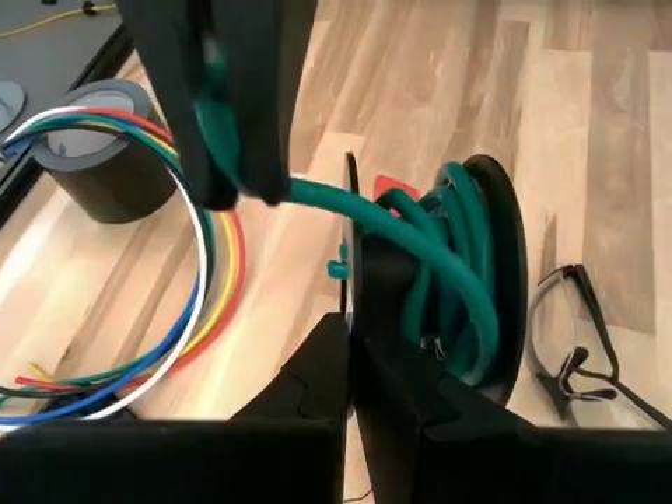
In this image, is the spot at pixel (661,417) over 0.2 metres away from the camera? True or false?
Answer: True.
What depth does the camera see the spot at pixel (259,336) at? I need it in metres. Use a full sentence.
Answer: The distance from the camera to the spot at pixel (259,336) is 0.328 metres.
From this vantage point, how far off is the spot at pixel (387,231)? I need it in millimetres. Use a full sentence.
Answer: Seen from the camera, the spot at pixel (387,231) lies at a depth of 103 millimetres.
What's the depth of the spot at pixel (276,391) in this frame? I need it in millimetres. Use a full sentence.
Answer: The distance from the camera to the spot at pixel (276,391) is 65 millimetres.
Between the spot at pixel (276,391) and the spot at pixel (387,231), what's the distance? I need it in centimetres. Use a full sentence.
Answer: A straight line from the spot at pixel (276,391) to the spot at pixel (387,231) would be 4.9 centimetres long.
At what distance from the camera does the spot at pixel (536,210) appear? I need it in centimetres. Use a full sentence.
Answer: Measured from the camera, the spot at pixel (536,210) is 36.3 centimetres away.
